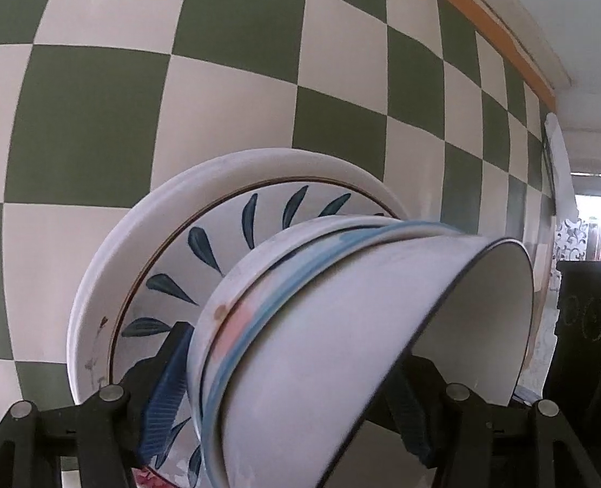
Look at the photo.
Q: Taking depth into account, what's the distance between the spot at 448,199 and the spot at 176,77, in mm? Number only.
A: 236
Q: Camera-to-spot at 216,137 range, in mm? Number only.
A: 165
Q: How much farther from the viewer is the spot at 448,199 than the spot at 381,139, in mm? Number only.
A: 50
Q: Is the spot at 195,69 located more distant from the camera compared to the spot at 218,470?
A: yes
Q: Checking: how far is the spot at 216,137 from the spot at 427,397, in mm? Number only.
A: 153
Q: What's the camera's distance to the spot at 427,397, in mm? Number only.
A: 81
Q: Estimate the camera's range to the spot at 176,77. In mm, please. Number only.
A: 149
